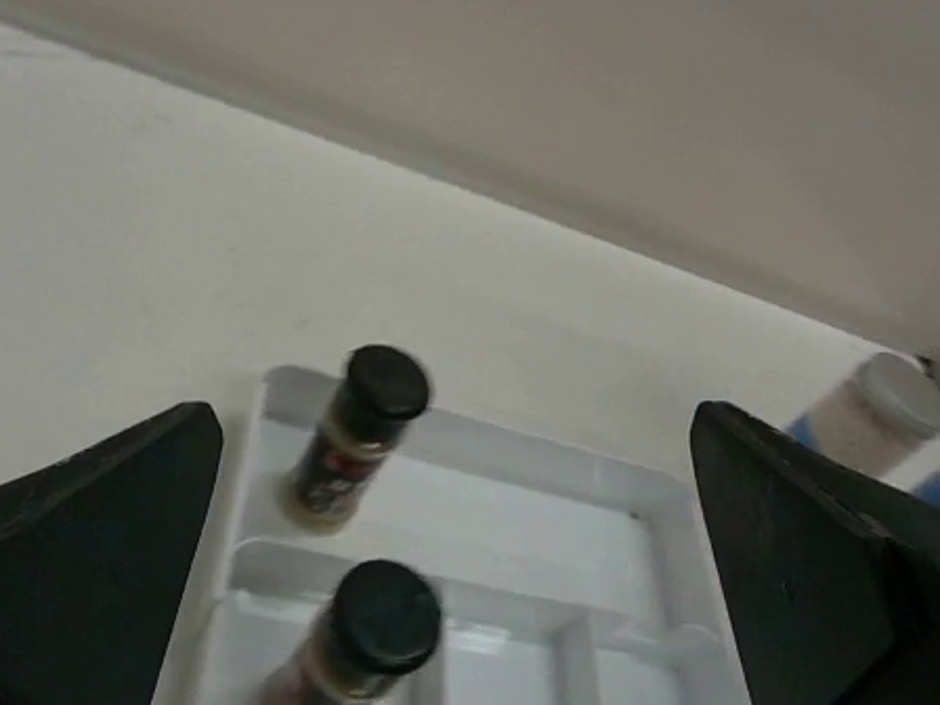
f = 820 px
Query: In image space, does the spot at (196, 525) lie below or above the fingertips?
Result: below
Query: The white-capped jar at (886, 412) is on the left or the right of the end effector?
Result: right
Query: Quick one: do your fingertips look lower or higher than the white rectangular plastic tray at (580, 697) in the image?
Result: higher
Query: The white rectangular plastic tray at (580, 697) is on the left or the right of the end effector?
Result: right
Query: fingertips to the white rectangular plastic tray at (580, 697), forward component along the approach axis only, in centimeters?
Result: 3.5 centimeters
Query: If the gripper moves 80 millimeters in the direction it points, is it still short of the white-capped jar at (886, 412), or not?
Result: yes
